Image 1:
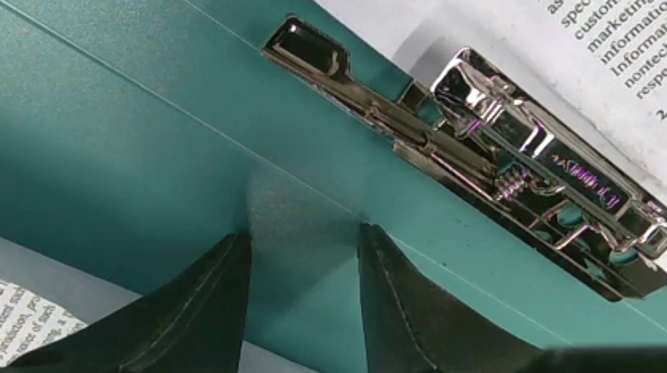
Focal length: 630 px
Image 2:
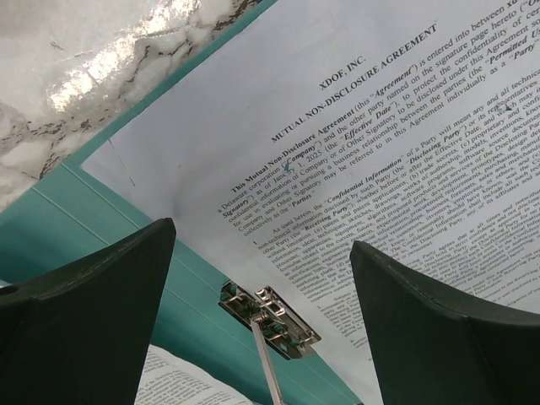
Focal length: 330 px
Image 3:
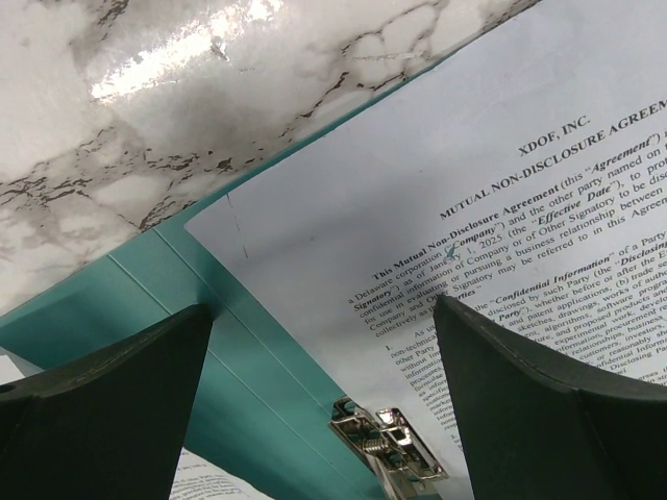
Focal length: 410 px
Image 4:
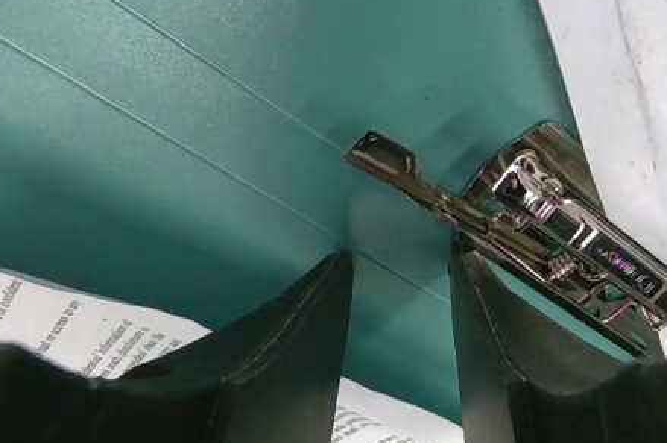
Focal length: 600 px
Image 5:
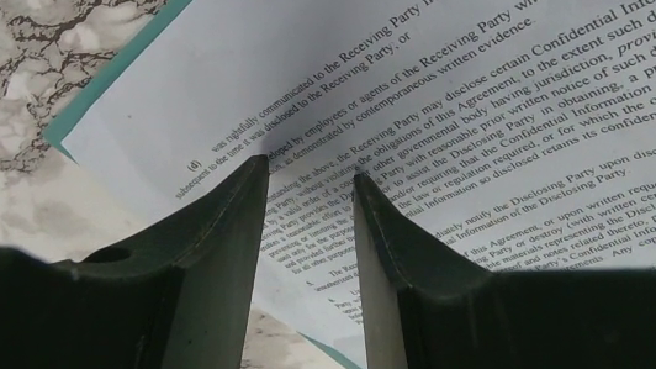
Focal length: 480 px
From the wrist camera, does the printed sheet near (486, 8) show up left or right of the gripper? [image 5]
right
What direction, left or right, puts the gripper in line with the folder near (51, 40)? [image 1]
left
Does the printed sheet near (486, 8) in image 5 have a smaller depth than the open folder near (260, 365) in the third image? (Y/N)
Y
